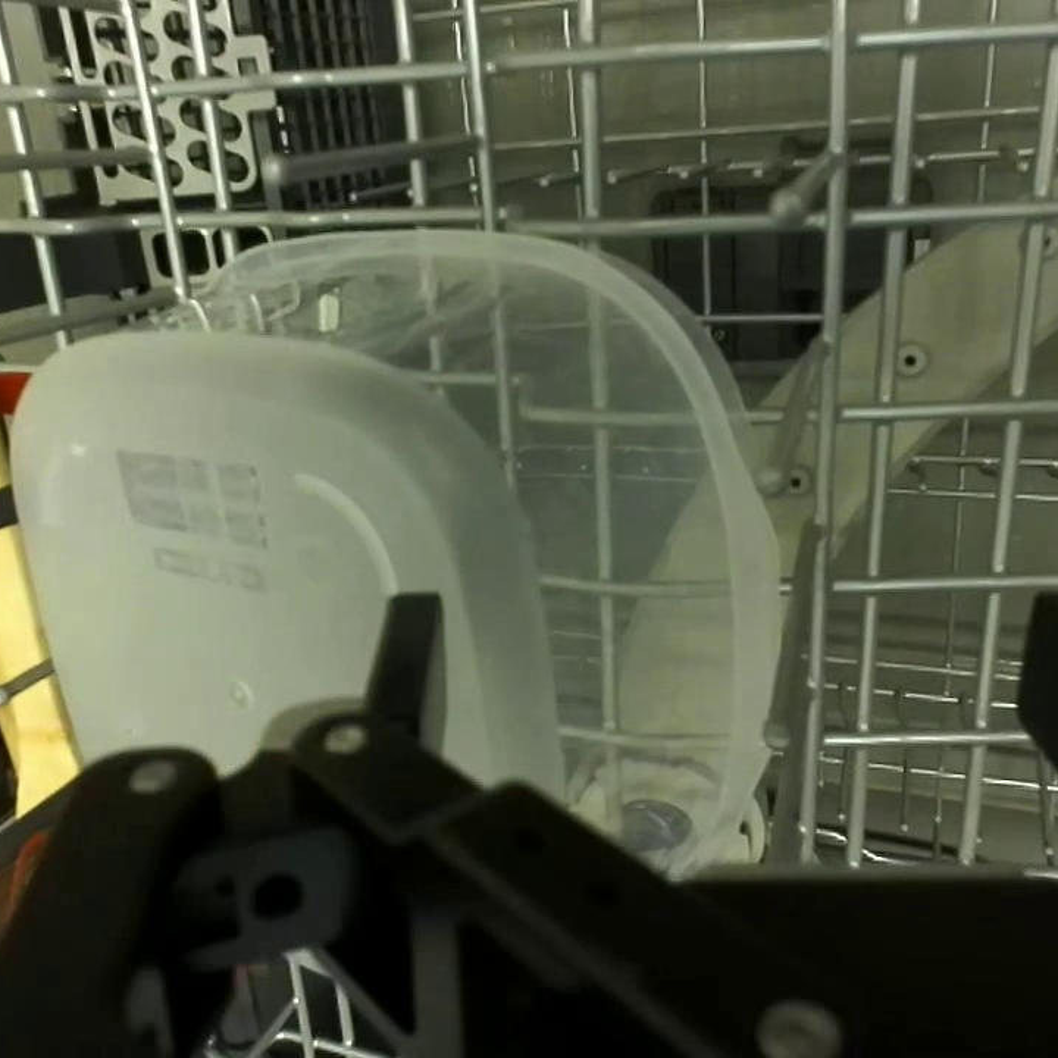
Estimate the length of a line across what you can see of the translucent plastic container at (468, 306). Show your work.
True size: about 14.1 cm
Edges: (362, 234), (763, 720)
Apparent size = sqrt((763 - 362)^2 + (720 - 234)^2) = 630 px
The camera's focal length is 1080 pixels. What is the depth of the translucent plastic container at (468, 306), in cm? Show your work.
Distance = focal length * true size / apparent size = 1080 * 14.1 / 630 = 24.2 cm
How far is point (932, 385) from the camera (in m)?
0.265
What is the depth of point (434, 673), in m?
0.136
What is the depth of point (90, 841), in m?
0.097
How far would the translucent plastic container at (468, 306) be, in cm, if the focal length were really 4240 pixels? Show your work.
Distance = focal length * true size / apparent size = 4240 * 14.1 / 630 = 94.9 cm
